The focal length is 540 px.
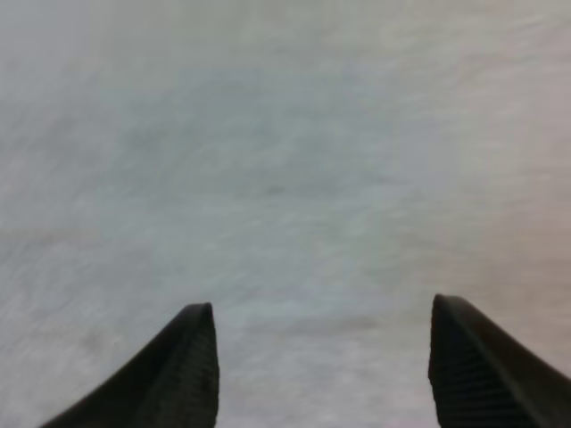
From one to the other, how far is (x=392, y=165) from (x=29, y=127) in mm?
303

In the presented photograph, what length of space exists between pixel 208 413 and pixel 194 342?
0.065 ft

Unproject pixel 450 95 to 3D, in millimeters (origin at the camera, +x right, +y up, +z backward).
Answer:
(121, 97, -419)

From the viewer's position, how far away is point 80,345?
0.399m

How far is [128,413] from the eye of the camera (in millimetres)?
78

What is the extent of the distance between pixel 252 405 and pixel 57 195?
22.7 centimetres

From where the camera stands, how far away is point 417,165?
40.7cm

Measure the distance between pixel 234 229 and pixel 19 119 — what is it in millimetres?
216

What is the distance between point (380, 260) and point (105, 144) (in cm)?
24.1

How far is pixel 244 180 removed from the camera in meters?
0.422

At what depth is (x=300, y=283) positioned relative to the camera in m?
0.392

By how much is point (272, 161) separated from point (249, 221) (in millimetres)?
51

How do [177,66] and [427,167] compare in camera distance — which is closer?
[427,167]

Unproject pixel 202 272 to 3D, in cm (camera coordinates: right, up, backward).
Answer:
(-6.7, -3.7, -40.4)

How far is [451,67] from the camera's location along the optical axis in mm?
425

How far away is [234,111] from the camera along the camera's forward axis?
440 mm

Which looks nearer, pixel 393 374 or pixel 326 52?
pixel 393 374

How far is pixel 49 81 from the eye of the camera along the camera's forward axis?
47.3 centimetres

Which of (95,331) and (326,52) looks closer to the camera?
(95,331)

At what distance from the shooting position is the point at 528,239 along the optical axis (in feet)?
1.250

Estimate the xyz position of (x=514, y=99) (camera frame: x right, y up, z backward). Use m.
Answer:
(0.167, 0.092, -0.411)

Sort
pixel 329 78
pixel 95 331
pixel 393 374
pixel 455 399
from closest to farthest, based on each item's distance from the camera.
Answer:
pixel 455 399, pixel 393 374, pixel 95 331, pixel 329 78

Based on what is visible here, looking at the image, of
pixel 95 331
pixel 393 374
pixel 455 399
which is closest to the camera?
pixel 455 399
